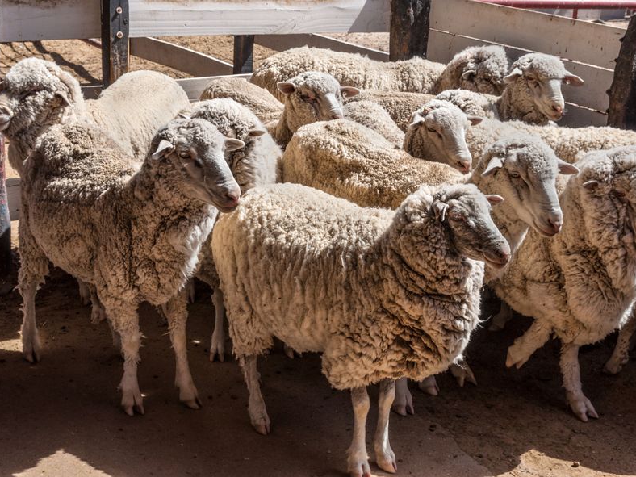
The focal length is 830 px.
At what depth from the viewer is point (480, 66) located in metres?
7.65

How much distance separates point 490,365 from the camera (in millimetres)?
6024

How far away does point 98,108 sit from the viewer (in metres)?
6.44

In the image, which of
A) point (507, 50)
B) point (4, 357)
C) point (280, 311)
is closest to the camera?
point (280, 311)

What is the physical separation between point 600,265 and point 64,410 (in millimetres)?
3391

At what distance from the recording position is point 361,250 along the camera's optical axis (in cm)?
437

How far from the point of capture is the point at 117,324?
4.93 metres

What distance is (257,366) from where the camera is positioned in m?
5.47

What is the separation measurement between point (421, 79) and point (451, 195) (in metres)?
4.08

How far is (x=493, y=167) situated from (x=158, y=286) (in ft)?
6.82

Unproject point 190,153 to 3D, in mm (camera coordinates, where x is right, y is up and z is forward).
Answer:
(-687, 458, 4518)

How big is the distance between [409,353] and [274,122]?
3.15 m

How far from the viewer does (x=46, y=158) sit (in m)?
5.16

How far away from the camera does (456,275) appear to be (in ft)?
13.4

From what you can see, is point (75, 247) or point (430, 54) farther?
point (430, 54)

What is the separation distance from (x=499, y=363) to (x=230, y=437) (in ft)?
7.26

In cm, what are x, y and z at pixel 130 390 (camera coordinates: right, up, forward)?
(-111, -90, 497)

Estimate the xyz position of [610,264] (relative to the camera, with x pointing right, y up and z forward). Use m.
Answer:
(1.82, -0.16, 5.15)

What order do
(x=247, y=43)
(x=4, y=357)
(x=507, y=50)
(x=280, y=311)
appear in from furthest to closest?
(x=247, y=43), (x=507, y=50), (x=4, y=357), (x=280, y=311)

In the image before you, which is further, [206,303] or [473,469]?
[206,303]

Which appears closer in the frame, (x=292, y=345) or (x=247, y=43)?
(x=292, y=345)

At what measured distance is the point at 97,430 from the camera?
15.6ft

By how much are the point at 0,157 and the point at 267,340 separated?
3.16 meters
